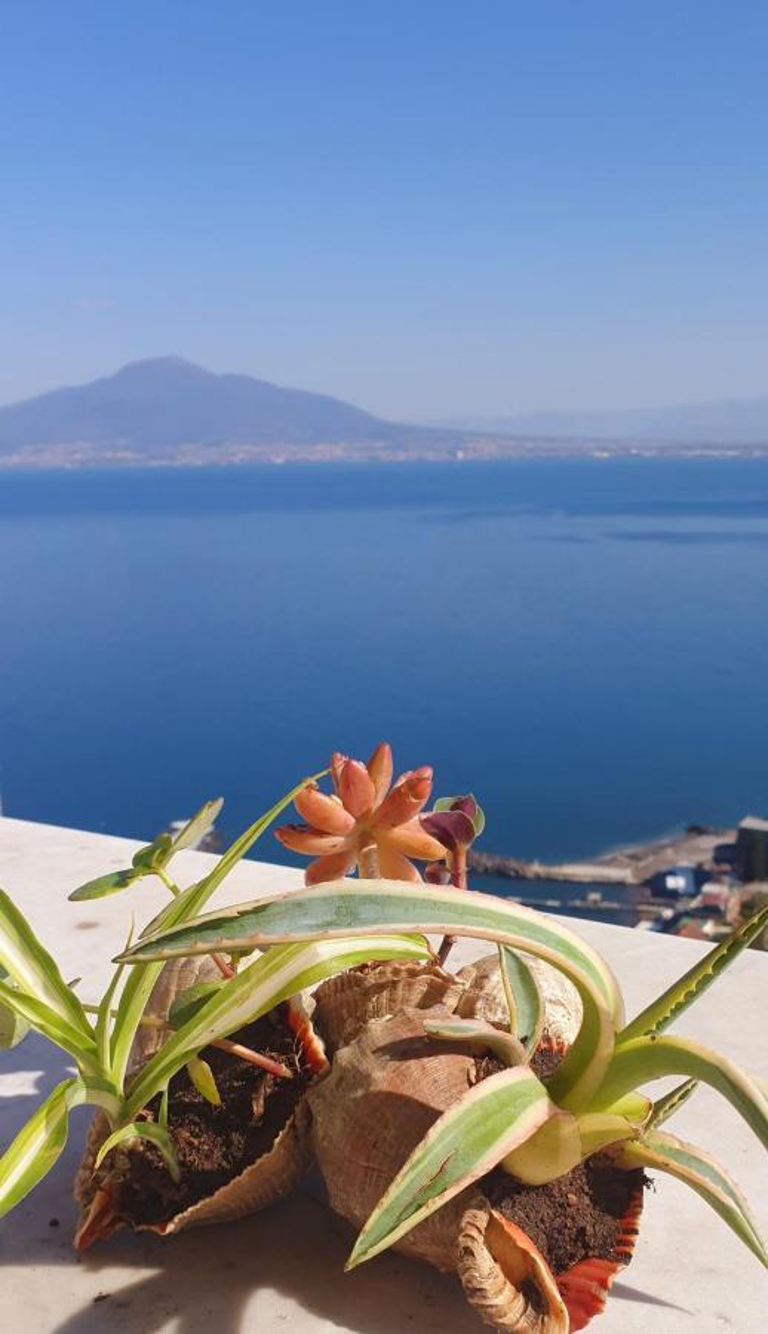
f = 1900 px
Measured from the camera, the aloe leaf @ (x=423, y=919) is 50.6cm away.
Measured from the camera, the pink succulent rosette is 62.4cm away.
Measured from the camera, point (x=488, y=984) is 61.7cm away.
Measured from the camera, the seashell planter @ (x=205, y=1133) is 60.2cm away.
